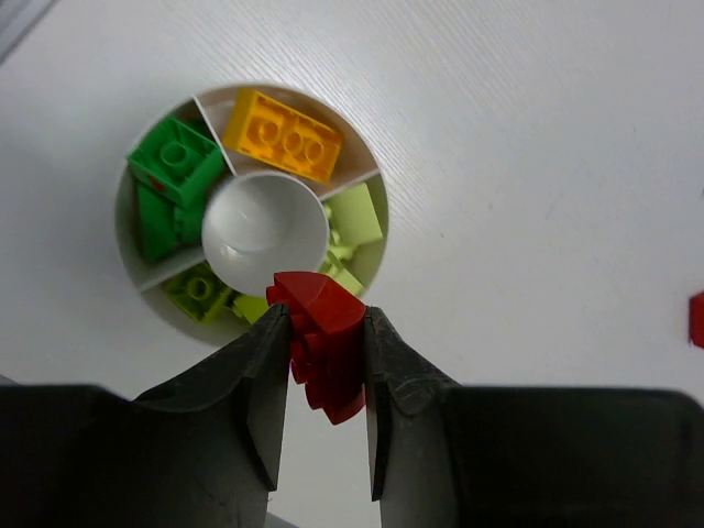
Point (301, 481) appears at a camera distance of 16 inches.
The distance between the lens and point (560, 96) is 15 inches.
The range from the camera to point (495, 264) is 16 inches.
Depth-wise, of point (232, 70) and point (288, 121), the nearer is point (288, 121).
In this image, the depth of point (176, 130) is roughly 8 inches.
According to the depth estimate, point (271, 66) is 12 inches from the camera.
